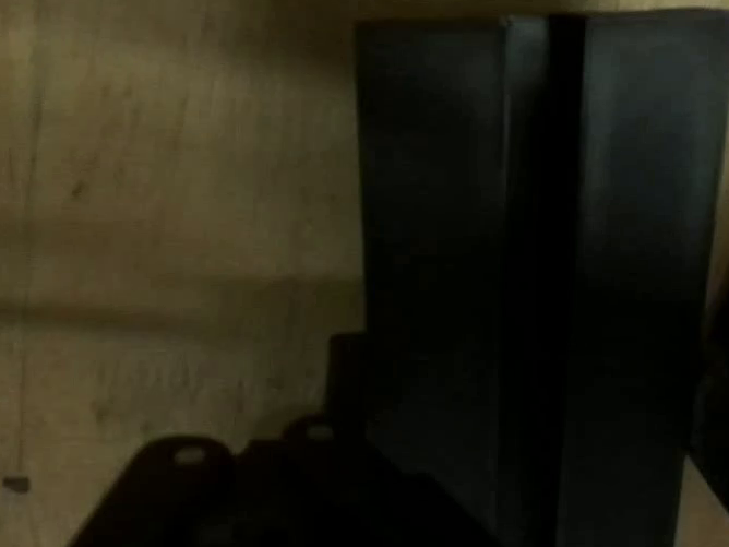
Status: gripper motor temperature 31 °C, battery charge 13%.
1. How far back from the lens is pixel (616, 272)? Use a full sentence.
Seen from the camera, pixel (616, 272) lies at a depth of 145 mm.
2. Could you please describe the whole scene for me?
The view is dim and looks onto a pale, wood-like surface with a few marks and shadows on it. A long dark object with a deep groove running along it takes up much of the right side. Dark parts, probably belonging to the gripper, reach in from the bottom edge.
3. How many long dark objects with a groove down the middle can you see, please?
Just one.
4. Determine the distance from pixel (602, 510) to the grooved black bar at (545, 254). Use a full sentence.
Taking depth into account, pixel (602, 510) and the grooved black bar at (545, 254) are 55 mm apart.
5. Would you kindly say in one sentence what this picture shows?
It shows a dark, grooved, bar-like object on a worn tan surface in low light, with black gripper parts at the lower edge.
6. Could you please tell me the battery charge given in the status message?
The battery charge is 13%.
